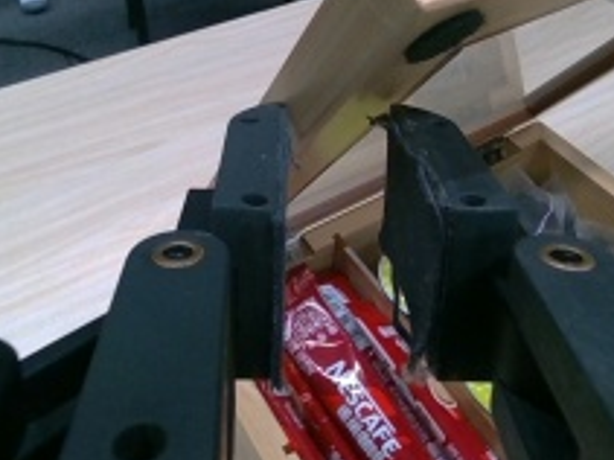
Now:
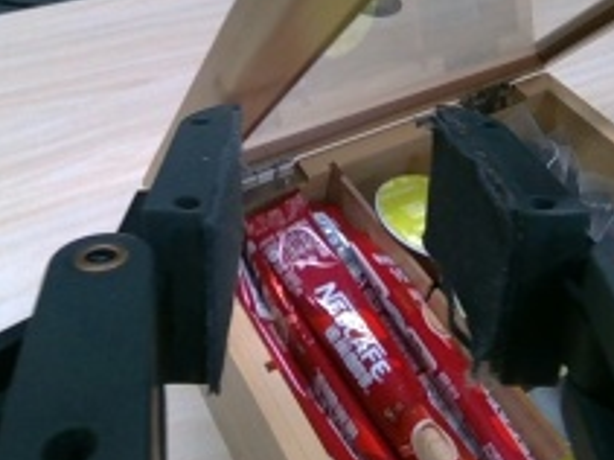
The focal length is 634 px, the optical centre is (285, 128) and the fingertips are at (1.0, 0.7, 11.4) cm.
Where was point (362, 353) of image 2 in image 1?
[373, 431]
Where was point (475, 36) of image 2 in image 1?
[467, 95]
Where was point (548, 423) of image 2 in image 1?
out of view
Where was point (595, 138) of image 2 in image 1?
[587, 185]
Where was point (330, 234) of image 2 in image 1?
[336, 305]
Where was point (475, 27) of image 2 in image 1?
[466, 87]
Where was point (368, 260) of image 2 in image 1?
[373, 333]
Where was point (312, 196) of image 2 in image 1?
[319, 268]
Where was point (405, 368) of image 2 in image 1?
[415, 442]
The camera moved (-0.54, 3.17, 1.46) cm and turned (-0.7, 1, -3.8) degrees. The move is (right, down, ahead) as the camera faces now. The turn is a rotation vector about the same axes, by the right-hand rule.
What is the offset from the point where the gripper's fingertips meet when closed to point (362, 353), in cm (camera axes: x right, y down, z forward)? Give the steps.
Match in image 1: (373, 431)
Lens distortion: small
With the camera's turn undone = (373, 431) rotated by (0.7, -1, 3.8) degrees = (341, 426)
Disparity in y = 426 - 353 = 73 px
Pixels from centre = 426 - 128 = 298 px
Depth = (focal length * move down - pixels from centre * move ahead) / disparity = (634 * 3.17 - 298 * 1.46) / 73 = (2009.78 - 435.08) / 73 = 1574.7 / 73 = 21.6 cm
Right of the camera = (x - centre x) * depth / focal length = (362 - 285) * 21.6 / 634 = 2.6 cm
Down from the camera = (y - centre y) * depth / focal length = (353 - 128) * 21.6 / 634 = 7.7 cm
From the fingertips = (right, down, depth) - fingertips = (2.6, 7.7, 21.6) - (1.0, 0.7, 11.4) = (1.6, 7.0, 10.2) cm
Between the fingers? no
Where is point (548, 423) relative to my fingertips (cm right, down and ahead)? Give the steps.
Match in image 1: out of view, so can't triangulate
Depth: about 20.4 cm
Right of the camera = (x - centre x) * depth / focal length = (548 - 285) * 20.4 / 634 = 8.5 cm
Down from the camera = (y - centre y) * depth / focal length = (423 - 128) * 20.4 / 634 = 9.5 cm
From the fingertips = (right, down, depth) - fingertips = (8.5, 9.5, 20.4) - (1.0, 0.7, 11.4) = (7.5, 8.8, 9.0) cm
Between the fingers? no
